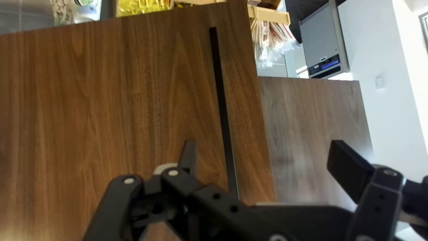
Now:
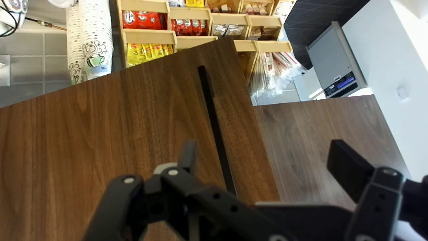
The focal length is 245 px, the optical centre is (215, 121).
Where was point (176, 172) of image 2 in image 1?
on the gripper
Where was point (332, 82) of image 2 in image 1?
[317, 62]
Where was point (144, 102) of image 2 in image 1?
[147, 56]
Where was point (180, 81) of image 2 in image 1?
[186, 39]
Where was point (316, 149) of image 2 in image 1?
[298, 125]
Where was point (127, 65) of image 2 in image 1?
[117, 10]
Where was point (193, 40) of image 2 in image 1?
out of view
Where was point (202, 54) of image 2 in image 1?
[213, 14]
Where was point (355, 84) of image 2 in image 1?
[338, 67]
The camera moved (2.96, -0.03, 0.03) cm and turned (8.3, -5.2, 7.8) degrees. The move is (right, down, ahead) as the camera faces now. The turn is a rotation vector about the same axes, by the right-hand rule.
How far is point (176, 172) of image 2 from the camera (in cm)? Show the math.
In image 1: it moves with the camera, so can't triangulate
Depth by eye: about 11.6 cm
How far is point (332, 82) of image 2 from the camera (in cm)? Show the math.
In image 1: (317, 62)
Lens distortion: small
Corrected for the turn = (317, 62) rotated by (-8.3, 5.2, -7.8) degrees = (334, 82)
Shift in x = 334 - 332 = 2 px, too small to triangulate
Depth by eye: about 287.7 cm
